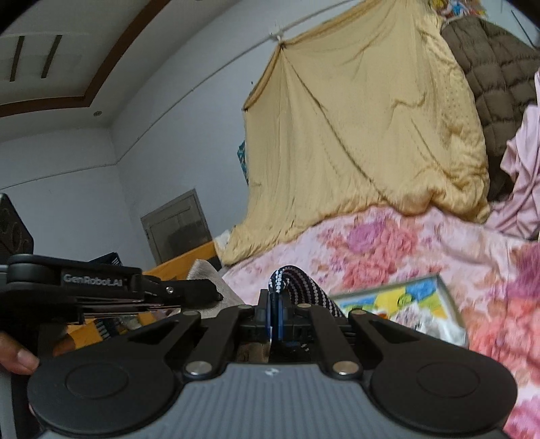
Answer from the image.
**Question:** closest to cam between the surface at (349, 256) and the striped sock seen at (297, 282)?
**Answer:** The striped sock seen at (297, 282) is closer to the camera.

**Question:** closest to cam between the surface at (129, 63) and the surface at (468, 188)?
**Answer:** The surface at (468, 188) is closer to the camera.

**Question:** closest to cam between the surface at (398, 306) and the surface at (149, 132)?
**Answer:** The surface at (398, 306) is closer to the camera.

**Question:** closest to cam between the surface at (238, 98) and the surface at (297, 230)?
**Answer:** The surface at (297, 230) is closer to the camera.

